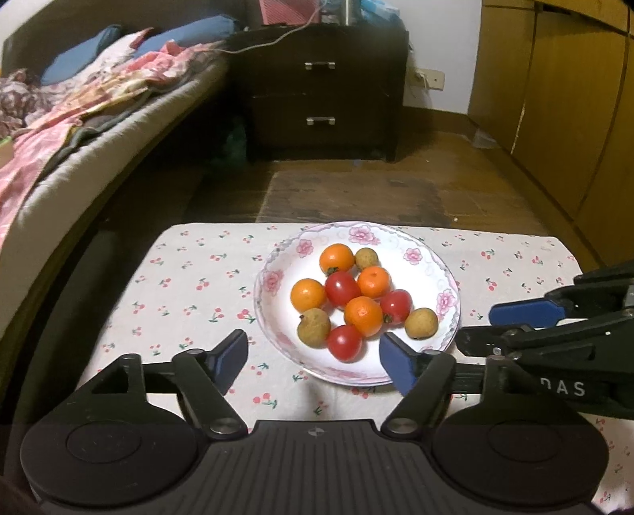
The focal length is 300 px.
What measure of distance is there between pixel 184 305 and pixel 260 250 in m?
0.107

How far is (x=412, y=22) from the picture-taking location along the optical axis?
0.951 metres

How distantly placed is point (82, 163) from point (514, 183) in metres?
1.241

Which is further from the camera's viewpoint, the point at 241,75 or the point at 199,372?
the point at 241,75

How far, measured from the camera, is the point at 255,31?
2.317ft

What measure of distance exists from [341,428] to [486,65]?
1437 mm

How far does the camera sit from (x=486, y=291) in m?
0.292

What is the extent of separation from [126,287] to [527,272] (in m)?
0.491

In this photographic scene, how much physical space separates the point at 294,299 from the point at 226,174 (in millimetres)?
799

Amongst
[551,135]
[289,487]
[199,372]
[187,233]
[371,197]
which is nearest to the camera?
[289,487]

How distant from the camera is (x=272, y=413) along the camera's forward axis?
0.210 metres

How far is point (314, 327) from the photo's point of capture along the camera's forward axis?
23.2 centimetres

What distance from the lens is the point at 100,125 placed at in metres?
0.311

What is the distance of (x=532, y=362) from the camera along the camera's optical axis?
0.310ft

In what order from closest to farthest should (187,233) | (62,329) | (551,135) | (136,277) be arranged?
(62,329) < (136,277) < (187,233) < (551,135)

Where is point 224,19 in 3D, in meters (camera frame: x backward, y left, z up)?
(-0.716, 0.299, 0.780)

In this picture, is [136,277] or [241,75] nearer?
[136,277]

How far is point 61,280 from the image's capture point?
233 mm

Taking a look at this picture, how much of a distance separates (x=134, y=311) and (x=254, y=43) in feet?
2.774

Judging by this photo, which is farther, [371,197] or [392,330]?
[371,197]

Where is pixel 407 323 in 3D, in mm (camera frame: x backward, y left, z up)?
(-241, -76, -55)

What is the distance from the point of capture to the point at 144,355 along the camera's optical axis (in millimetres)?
238

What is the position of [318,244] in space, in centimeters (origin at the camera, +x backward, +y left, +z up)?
(-32.0, -0.2, 1.3)
